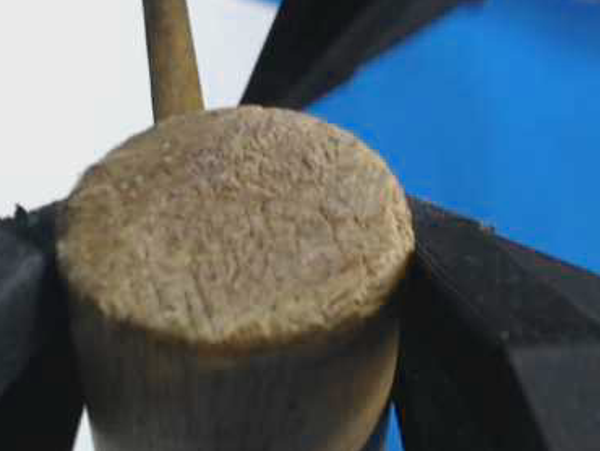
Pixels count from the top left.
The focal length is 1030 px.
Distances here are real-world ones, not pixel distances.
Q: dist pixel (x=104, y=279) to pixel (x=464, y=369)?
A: ~0.038 meters.
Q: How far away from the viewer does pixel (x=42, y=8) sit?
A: ~0.526 meters.
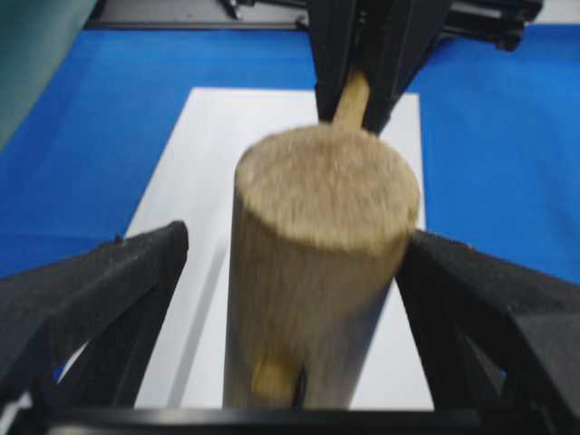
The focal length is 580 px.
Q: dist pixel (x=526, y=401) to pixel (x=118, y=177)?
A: ~0.461 meters.
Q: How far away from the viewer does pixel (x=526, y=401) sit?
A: ~0.090 meters.
